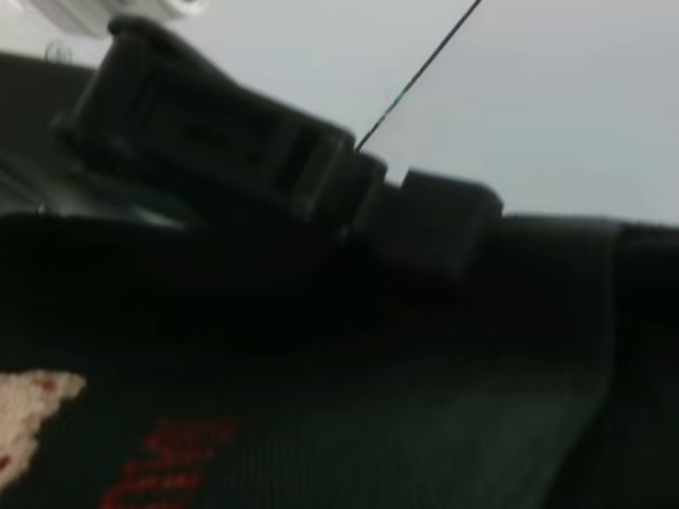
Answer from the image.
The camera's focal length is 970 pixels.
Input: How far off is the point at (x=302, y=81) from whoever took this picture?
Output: That's 75.5 cm.
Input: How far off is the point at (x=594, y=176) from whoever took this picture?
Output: That's 68.9 cm.
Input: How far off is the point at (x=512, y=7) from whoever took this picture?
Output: That's 82.2 cm.
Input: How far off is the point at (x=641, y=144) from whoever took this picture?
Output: That's 69.1 cm.
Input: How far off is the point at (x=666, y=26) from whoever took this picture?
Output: That's 75.0 cm.
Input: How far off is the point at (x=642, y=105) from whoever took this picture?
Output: That's 71.2 cm.
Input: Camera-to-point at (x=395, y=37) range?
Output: Approximately 79.8 cm.
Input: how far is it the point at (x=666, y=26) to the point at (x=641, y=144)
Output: 11.8 cm
